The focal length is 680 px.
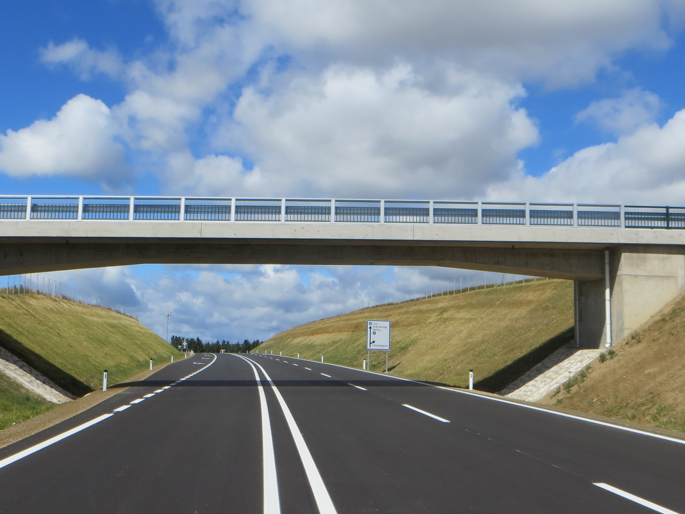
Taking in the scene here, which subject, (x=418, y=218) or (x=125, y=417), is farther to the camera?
(x=418, y=218)

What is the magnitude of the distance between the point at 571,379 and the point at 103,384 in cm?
2119

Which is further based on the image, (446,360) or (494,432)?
(446,360)

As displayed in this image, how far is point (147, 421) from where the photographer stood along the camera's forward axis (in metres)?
14.9

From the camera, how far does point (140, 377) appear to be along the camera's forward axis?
38.4 metres

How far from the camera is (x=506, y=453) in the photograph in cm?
1090

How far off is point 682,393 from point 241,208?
50.0 feet

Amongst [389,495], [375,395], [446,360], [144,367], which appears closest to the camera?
[389,495]

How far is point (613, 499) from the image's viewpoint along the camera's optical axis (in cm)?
759

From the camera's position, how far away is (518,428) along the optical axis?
14.3 metres

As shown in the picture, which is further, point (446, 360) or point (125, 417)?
point (446, 360)

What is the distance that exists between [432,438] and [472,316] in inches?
1792

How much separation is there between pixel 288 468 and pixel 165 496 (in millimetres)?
2163

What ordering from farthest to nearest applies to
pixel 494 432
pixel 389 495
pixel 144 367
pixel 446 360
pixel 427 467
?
pixel 144 367 > pixel 446 360 > pixel 494 432 > pixel 427 467 > pixel 389 495

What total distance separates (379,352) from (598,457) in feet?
180

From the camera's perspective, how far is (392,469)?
941cm

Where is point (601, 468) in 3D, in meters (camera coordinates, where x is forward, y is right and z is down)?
(9.66, 3.61, 2.95)

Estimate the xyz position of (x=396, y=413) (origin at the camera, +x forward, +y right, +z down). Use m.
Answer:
(16.98, 1.33, 3.91)

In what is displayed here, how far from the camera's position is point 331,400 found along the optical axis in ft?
68.8

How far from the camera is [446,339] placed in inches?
2077

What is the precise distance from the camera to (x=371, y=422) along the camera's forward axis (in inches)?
593

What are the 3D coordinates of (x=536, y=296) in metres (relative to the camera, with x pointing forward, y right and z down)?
(53.93, 15.16, 3.12)

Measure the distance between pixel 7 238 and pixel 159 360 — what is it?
4477 centimetres
